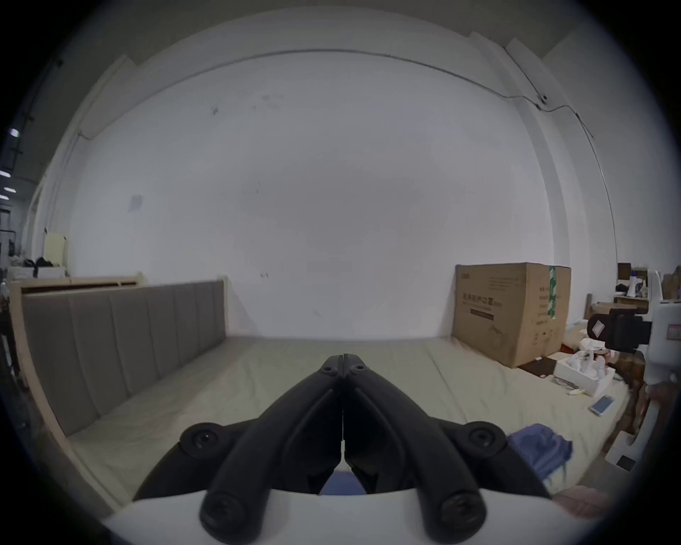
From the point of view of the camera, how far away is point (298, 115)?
118.2 centimetres

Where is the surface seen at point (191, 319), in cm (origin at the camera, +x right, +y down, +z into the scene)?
(-68.8, 21.1, 75.3)

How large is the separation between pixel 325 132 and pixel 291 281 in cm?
105.9

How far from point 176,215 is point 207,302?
83.3 centimetres

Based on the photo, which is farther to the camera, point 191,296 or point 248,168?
point 248,168

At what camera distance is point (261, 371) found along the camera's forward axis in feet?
2.382

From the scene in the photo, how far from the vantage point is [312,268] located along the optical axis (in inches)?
47.16

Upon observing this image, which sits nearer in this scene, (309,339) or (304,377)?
(304,377)

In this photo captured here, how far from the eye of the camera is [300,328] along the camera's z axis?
1.199 metres

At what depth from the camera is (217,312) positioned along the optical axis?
3.292 ft

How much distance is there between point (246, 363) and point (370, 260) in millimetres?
879

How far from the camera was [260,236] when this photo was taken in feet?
3.878

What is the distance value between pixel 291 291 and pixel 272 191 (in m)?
0.648

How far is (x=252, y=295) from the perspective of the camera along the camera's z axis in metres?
1.183

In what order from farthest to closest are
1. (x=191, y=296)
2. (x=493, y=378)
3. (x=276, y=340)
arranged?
(x=276, y=340) > (x=191, y=296) > (x=493, y=378)

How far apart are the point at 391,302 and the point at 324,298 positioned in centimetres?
41.0

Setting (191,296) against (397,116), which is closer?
(191,296)

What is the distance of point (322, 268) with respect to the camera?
1200 mm

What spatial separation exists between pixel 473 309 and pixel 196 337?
151.5cm

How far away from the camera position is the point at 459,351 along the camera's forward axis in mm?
933

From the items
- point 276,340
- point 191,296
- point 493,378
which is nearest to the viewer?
point 493,378

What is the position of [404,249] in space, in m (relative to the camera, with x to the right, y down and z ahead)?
(0.399, -0.147, 1.220)

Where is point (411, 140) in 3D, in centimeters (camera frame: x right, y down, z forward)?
(51.5, -97.3, 121.2)
